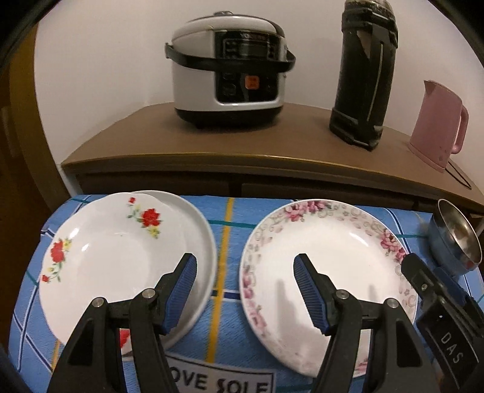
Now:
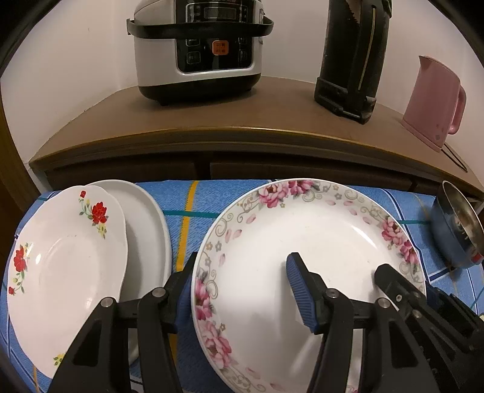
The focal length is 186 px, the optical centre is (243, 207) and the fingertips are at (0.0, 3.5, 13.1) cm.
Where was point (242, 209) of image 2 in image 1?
[273, 221]
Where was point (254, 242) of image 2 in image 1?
[282, 247]
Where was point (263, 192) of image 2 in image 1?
[289, 209]
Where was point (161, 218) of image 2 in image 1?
[207, 225]
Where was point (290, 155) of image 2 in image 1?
[309, 179]
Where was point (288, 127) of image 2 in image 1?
[307, 156]
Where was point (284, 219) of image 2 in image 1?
[303, 230]
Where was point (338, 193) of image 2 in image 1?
[346, 211]
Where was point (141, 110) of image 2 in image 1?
[177, 130]
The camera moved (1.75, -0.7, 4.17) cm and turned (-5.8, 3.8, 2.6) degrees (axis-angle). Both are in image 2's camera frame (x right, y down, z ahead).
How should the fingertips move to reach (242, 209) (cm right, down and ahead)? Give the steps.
Match in image 1: (273, 221)
Lens distortion: small
Corrected for the turn = (273, 221) rotated by (5.8, -3.8, -2.6) degrees = (261, 201)
Parallax in x = 261 - 242 = 19 px
Pixels from centre = 261 - 243 = 18 px
Depth = (focal length * move right - pixels from centre * move ahead) / parallax = (186 * 1.75 - 18 * 4.17) / 19 = (325.5 - 75.06) / 19 = 250.44 / 19 = 13.2 cm
Right of the camera = (x - centre x) * depth / focal length = (242 - 243) * 13.2 / 186 = -0.1 cm
Down from the camera = (y - centre y) * depth / focal length = (209 - 207) * 13.2 / 186 = 0.1 cm
From the fingertips = (right, down, depth) - fingertips = (-0.1, 0.1, 13.2) - (0.0, 3.5, 13.1) = (-0.1, -3.4, 0.1) cm
Is that point where the fingertips would close? no
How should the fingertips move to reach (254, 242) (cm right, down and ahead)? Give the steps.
Match in image 1: (282, 247)
Lens distortion: small
Corrected for the turn = (282, 247) rotated by (5.8, -3.8, -2.6) degrees = (270, 226)
Parallax in x = 270 - 254 = 16 px
Pixels from centre = 270 - 243 = 27 px
Depth = (focal length * move right - pixels from centre * move ahead) / parallax = (186 * 1.75 - 27 * 4.17) / 16 = (325.5 - 112.59) / 16 = 212.91 / 16 = 13.3 cm
Right of the camera = (x - centre x) * depth / focal length = (254 - 243) * 13.3 / 186 = 0.8 cm
Down from the camera = (y - centre y) * depth / focal length = (242 - 207) * 13.3 / 186 = 2.5 cm
From the fingertips = (right, down, depth) - fingertips = (0.8, 2.5, 13.3) - (0.0, 3.5, 13.1) = (0.8, -1.0, 0.2) cm
Is that point where the fingertips would close? yes
